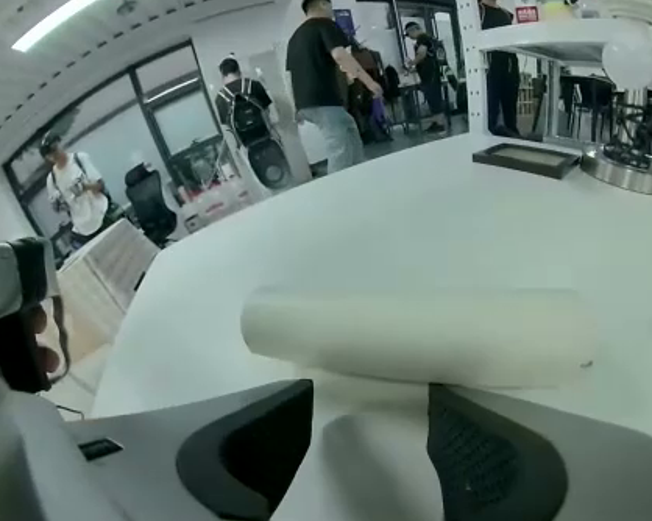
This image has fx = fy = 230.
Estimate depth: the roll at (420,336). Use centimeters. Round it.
9 cm.
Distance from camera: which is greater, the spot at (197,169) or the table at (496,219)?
The spot at (197,169).
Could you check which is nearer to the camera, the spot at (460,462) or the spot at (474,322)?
The spot at (460,462).
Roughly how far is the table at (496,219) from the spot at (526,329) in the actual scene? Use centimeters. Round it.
16 cm.
